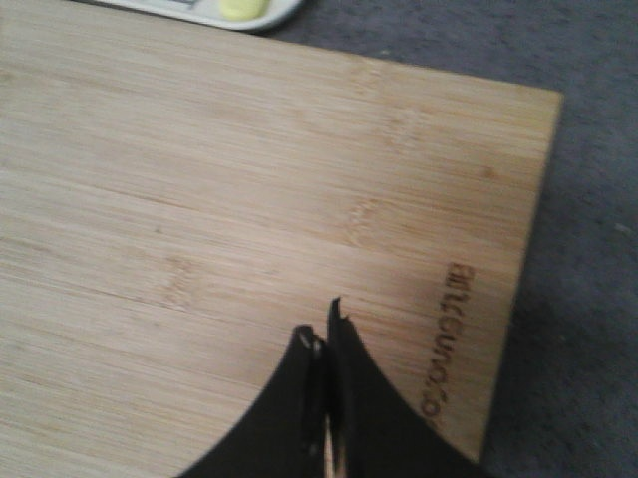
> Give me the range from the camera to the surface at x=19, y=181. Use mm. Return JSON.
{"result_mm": 226}
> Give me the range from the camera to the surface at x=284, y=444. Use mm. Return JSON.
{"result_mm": 69}
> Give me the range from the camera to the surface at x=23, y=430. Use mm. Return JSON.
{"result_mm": 212}
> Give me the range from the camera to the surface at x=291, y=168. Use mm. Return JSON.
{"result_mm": 217}
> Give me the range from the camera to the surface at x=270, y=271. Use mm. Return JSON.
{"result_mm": 212}
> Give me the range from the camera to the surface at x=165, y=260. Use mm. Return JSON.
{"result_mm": 216}
